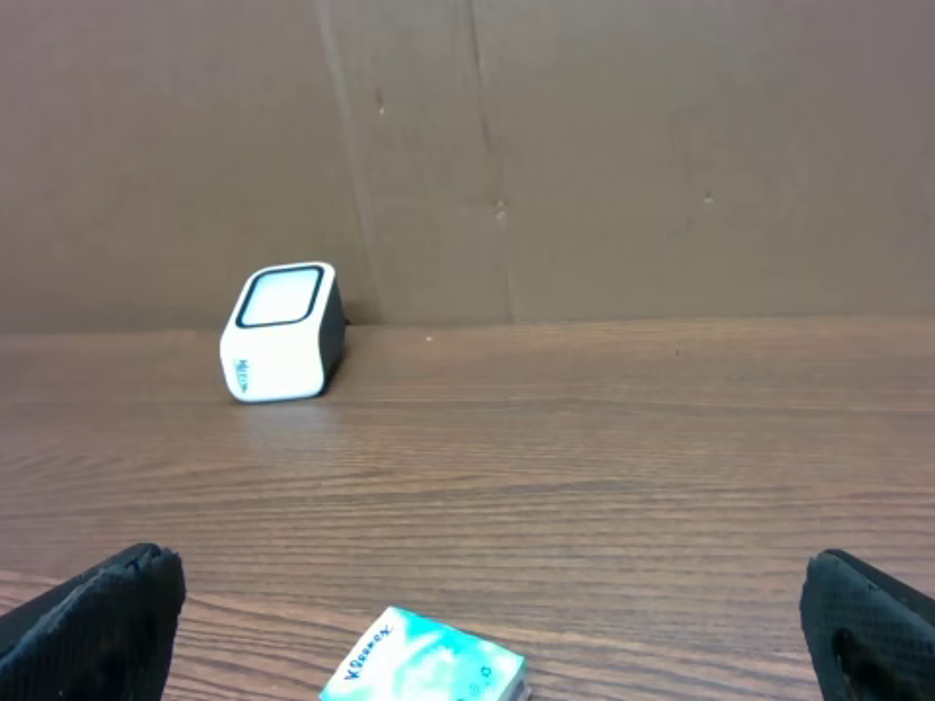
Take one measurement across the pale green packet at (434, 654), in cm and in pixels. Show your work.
True size ≈ 7.5 cm
Endpoints: (349, 654), (519, 654)
Apparent size = 519 − 349 = 170 px
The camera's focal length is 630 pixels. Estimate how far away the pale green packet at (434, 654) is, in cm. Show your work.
Depth = focal length × true size ÷ apparent size = 630 × 7.5 ÷ 170 = 27.8 cm
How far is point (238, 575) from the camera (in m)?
0.367
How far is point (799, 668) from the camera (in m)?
0.271
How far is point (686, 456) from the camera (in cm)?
41.4
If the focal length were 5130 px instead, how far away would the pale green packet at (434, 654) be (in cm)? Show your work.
Depth = focal length × true size ÷ apparent size = 5130 × 7.5 ÷ 170 = 226.3 cm
